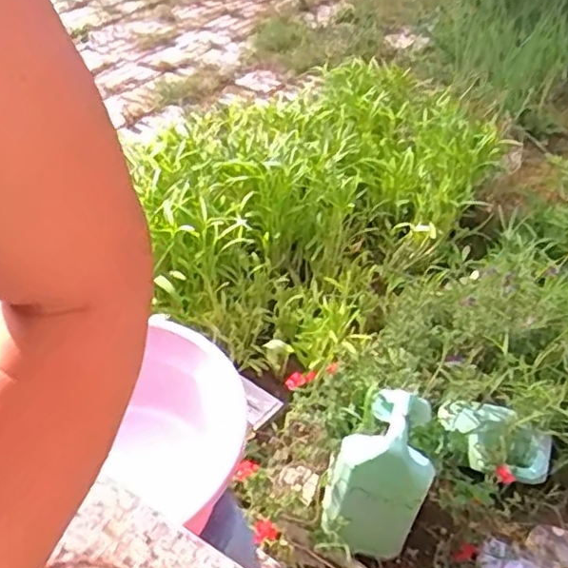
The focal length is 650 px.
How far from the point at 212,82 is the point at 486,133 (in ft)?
4.300

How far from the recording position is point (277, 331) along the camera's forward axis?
63.84 inches

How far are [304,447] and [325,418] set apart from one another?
71 millimetres

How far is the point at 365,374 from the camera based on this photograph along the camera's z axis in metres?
1.311

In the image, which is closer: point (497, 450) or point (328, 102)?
point (497, 450)

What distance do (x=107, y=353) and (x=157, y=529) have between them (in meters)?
0.183

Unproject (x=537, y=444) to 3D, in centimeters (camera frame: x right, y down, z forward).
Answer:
(49.8, 31.6, 128.8)

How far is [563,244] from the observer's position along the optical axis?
176.3 cm

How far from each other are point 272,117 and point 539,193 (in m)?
1.019

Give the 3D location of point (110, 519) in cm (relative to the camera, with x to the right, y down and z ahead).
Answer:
(-11.1, 15.0, 41.2)

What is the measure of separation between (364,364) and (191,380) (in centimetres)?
55.8

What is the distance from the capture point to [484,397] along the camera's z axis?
4.431ft

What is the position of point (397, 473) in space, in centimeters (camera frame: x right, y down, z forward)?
(19.1, 32.0, 110.4)

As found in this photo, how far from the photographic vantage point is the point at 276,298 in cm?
168.5

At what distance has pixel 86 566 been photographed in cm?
38.9

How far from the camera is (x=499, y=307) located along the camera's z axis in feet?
4.691

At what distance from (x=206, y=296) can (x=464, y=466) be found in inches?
28.26

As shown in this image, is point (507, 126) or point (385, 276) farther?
point (507, 126)

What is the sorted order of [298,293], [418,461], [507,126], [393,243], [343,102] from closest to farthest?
[418,461] → [298,293] → [393,243] → [343,102] → [507,126]

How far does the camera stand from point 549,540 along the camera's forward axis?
4.204 ft

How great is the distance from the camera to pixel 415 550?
1.266 metres

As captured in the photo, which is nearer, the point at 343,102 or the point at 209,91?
the point at 343,102

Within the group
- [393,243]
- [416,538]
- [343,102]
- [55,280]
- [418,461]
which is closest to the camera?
[55,280]
